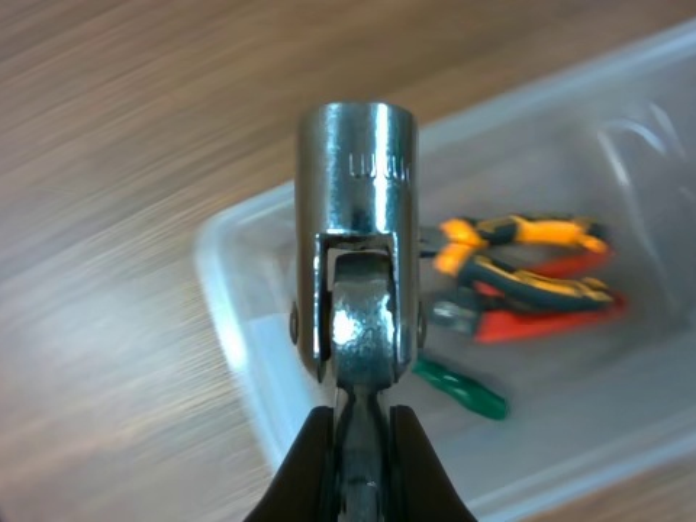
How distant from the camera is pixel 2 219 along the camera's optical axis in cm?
33.5

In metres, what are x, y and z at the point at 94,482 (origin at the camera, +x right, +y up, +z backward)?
(-0.171, -0.150, -0.323)

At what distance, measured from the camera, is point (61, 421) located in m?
0.326

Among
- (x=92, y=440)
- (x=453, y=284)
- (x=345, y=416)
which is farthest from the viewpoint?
(x=92, y=440)

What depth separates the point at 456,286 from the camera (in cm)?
30.2

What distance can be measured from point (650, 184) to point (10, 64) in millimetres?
455

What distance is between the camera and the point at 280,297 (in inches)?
12.64

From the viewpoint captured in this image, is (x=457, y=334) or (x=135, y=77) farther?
(x=135, y=77)

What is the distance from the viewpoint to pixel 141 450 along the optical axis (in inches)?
12.69

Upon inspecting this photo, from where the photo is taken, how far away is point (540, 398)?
31.1 centimetres

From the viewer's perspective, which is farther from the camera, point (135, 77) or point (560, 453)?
point (135, 77)

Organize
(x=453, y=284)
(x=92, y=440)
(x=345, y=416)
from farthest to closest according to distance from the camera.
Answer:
(x=92, y=440)
(x=453, y=284)
(x=345, y=416)

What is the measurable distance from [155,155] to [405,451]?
313mm

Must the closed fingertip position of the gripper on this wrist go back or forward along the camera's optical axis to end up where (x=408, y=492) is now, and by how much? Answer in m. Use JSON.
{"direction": "back", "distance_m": 0.034}

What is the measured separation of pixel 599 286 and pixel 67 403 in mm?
355

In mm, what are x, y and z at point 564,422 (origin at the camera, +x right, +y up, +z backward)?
(146, -109, -309)

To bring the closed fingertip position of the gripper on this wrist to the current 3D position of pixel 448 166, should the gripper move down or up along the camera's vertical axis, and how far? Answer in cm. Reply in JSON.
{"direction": "up", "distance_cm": 9.9}

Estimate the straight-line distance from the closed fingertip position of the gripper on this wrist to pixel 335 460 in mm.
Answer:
21

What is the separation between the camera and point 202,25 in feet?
1.097

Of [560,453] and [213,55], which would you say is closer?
[560,453]

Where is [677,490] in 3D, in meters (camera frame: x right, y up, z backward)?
(0.221, -0.154, -0.303)

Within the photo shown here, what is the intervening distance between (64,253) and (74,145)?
2.97 inches

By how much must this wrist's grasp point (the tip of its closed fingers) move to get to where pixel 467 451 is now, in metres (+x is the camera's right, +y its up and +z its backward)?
(0.077, -0.094, -0.216)

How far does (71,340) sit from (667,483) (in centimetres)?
41.6

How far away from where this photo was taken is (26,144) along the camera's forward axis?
33.7 cm

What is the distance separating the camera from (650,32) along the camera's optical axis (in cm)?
31.9

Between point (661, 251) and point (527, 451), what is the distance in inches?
6.47
